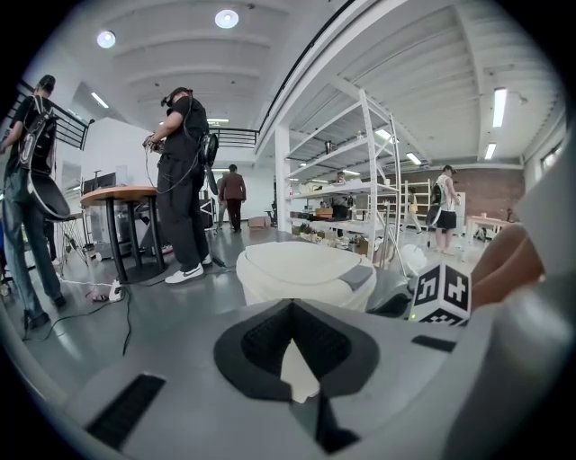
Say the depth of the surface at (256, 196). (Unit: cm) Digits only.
567
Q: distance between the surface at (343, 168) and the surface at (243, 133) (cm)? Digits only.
464
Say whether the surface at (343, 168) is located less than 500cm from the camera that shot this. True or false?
True.
